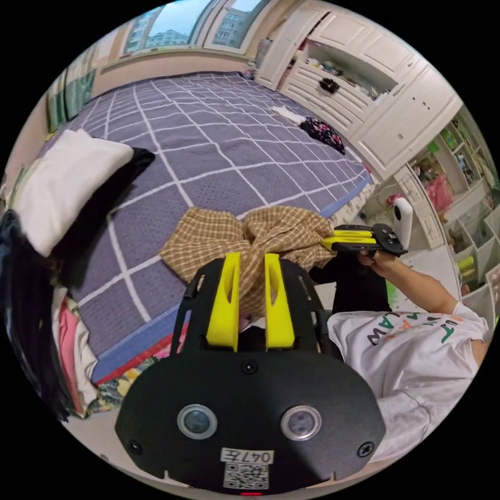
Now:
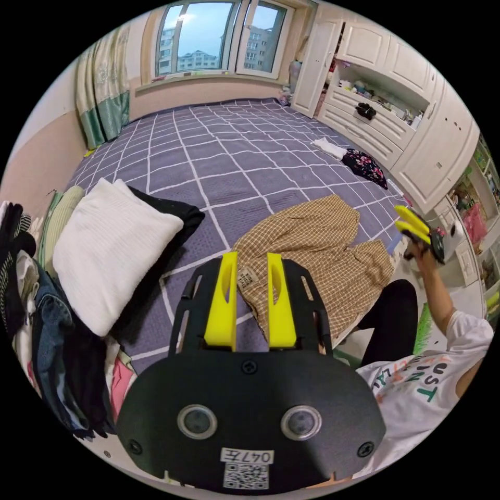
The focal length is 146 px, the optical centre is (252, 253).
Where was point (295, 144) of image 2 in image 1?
[252, 109]
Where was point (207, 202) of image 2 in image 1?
[159, 147]
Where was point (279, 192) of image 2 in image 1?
[231, 141]
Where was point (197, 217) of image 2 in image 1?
[147, 158]
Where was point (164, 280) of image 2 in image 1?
[111, 216]
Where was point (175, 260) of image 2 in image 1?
[123, 196]
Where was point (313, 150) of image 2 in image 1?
[271, 114]
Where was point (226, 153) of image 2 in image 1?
[182, 112]
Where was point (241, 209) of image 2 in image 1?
[191, 152]
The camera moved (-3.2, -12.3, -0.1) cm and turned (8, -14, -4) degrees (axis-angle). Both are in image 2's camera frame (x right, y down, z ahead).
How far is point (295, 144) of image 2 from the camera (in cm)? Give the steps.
Same point in image 1: (252, 109)
Lens distortion: too large to triangulate
Depth by eye ~ 73.2 cm
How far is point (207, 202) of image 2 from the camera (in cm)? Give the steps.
Same point in image 1: (159, 147)
Lens distortion: too large to triangulate
Depth by eye ~ 40.6 cm
